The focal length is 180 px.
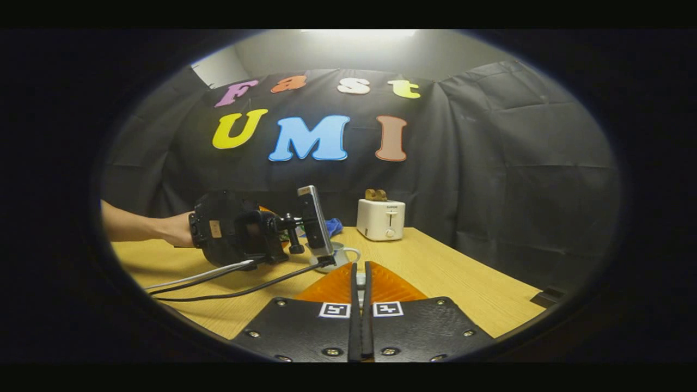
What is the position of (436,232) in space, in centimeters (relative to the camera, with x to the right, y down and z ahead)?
(41.4, 17.2, 74.7)

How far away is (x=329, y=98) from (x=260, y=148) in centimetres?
48.0

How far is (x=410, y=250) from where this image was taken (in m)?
0.47

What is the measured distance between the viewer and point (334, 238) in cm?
58.0

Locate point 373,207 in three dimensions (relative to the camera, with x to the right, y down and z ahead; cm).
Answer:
(7.6, 2.5, 55.9)

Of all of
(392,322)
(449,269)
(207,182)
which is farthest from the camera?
(207,182)

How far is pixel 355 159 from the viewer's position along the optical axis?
2.457ft

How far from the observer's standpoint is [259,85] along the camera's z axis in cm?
78.8

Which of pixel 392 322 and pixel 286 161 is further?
pixel 286 161

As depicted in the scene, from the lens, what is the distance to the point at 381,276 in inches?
4.26

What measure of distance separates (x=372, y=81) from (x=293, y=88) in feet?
1.63

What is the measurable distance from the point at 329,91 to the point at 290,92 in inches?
9.31

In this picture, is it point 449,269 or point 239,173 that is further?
point 239,173

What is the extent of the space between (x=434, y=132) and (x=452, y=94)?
1.287ft

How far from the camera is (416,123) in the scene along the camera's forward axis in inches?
31.11

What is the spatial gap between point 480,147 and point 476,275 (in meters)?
0.66

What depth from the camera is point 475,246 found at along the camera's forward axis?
59.2cm

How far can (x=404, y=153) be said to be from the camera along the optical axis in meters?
0.78

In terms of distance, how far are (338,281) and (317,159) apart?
69.7 centimetres

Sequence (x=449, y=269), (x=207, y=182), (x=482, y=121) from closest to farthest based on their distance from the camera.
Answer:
(x=449, y=269), (x=482, y=121), (x=207, y=182)

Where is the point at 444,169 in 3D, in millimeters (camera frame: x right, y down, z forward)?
(456, -169, 739)

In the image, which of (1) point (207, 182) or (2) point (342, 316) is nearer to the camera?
(2) point (342, 316)

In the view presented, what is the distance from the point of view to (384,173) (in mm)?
768
